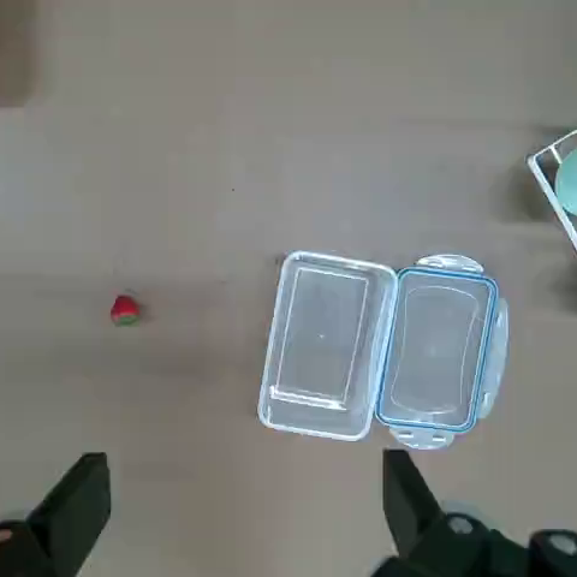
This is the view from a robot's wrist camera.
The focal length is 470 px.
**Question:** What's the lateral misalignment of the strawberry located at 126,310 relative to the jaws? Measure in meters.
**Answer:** left by 0.172 m

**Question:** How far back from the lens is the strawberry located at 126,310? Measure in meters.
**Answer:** roughly 0.560 m

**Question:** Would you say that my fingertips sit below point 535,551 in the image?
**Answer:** no

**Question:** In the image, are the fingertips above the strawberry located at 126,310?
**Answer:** no

